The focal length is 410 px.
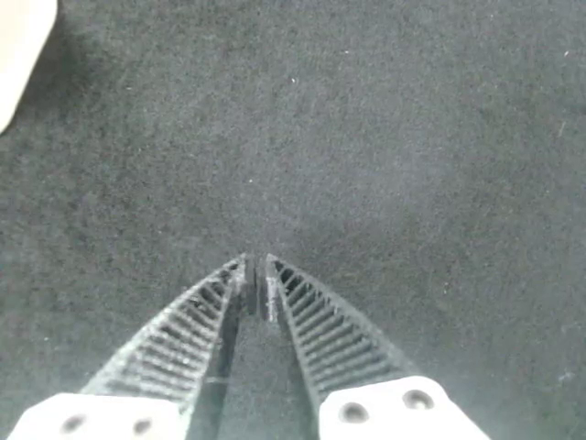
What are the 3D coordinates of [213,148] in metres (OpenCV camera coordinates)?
(-0.028, -0.025, 0.160)

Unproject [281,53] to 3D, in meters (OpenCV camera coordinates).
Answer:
(-0.002, -0.063, 0.164)

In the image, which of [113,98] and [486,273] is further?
[486,273]

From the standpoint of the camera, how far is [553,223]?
181 mm

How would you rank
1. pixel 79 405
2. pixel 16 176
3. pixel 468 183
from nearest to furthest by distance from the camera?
pixel 79 405, pixel 16 176, pixel 468 183

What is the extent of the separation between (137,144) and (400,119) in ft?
0.342

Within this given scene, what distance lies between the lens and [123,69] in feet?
0.509

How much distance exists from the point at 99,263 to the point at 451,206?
14.1 cm

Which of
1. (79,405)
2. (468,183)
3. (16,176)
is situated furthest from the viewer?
(468,183)

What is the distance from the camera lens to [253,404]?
15.9 cm

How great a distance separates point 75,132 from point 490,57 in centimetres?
16.9

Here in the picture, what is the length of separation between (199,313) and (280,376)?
0.069 m

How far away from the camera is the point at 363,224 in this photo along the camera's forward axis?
168mm

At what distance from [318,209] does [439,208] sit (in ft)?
0.170

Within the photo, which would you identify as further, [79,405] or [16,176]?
[16,176]

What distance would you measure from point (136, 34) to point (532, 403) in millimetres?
221

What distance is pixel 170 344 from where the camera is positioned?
0.094m

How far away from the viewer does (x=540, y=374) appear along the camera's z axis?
179mm

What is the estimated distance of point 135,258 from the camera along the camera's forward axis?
0.155 metres

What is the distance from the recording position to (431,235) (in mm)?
173

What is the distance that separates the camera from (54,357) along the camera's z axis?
152 mm

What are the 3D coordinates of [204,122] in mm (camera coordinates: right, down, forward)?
(-32, -35, 159)
